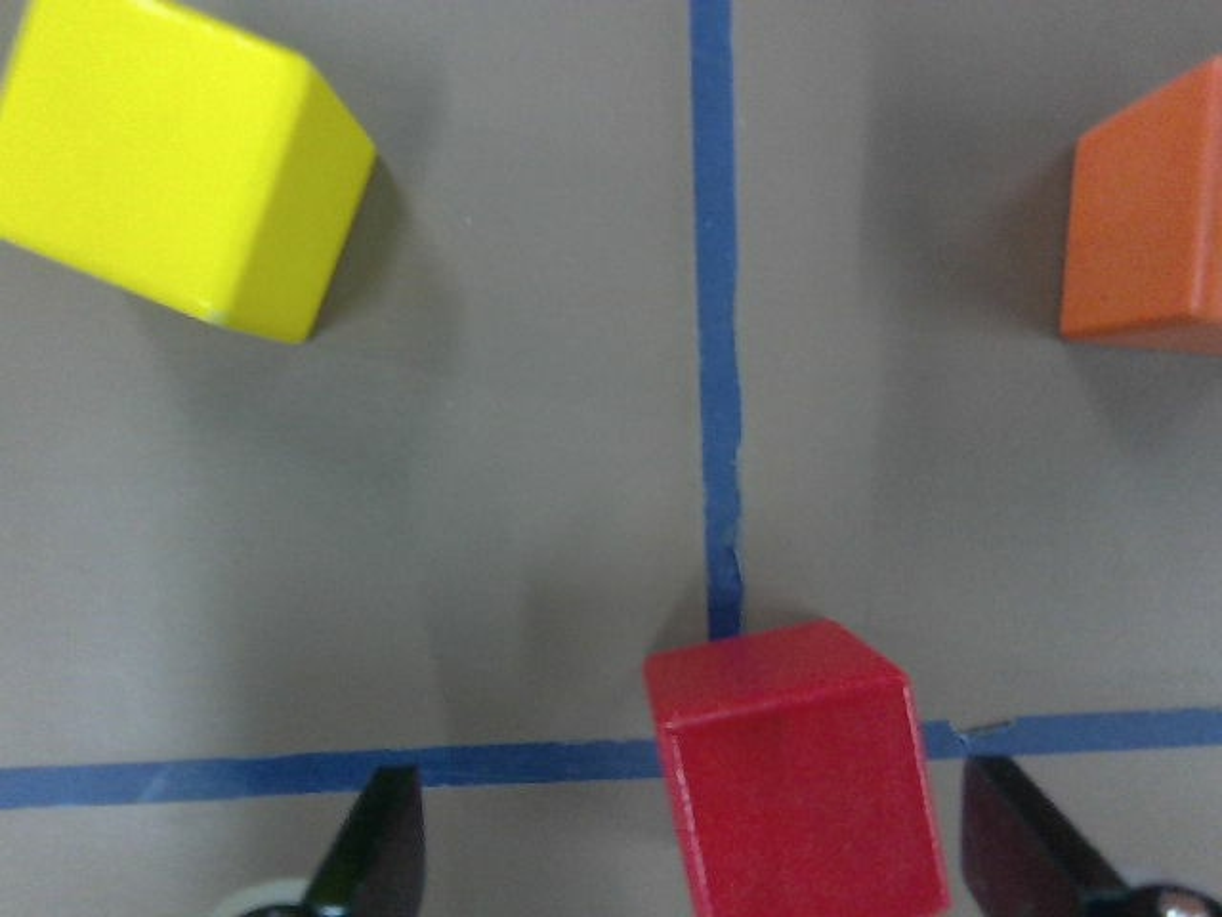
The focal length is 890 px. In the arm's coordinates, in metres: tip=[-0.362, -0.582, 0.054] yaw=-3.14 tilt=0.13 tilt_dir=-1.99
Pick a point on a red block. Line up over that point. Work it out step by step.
Red block: at (787, 726)
Spot straight below the gripper: (680, 767)
Error right in the picture ~ 0.020 m
Error up in the picture ~ 0.007 m
Picture right, in the arm's axes = (cos(yaw), sin(yaw)) = (cos(-3.14), sin(-3.14)) = (-1.000, -0.002)
Picture up, in the arm's axes = (-sin(yaw), cos(yaw)) = (0.002, -1.000)
Move = error right * picture right + error up * picture up = 0.020 * (-1.000, -0.002) + 0.007 * (0.002, -1.000) = (-0.020, -0.007) m
New position = tip + move = (-0.362, -0.582) + (-0.020, -0.007) = (-0.382, -0.589) m
Distance to move = sqrt((-0.020)**2 + (-0.007)**2) = 0.021 m
Lined up before the move (within 0.02 m)? 0.021 >= 0.02, so no
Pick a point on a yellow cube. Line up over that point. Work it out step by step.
Yellow cube: at (184, 163)
Spot straight below the gripper: (680, 767)
Error right in the picture ~ -0.085 m
Error up in the picture ~ 0.110 m
Picture right, in the arm's axes = (cos(yaw), sin(yaw)) = (cos(-3.14), sin(-3.14)) = (-1.000, -0.002)
Picture up, in the arm's axes = (-sin(yaw), cos(yaw)) = (0.002, -1.000)
Move = error right * picture right + error up * picture up = -0.085 * (-1.000, -0.002) + 0.110 * (0.002, -1.000) = (0.085, -0.110) m
New position = tip + move = (-0.362, -0.582) + (0.085, -0.110) = (-0.277, -0.692) m
Distance to move = sqrt(0.085**2 + (-0.110)**2) = 0.139 m
Lined up before the move (within 0.02 m)? 0.139 >= 0.02, so no
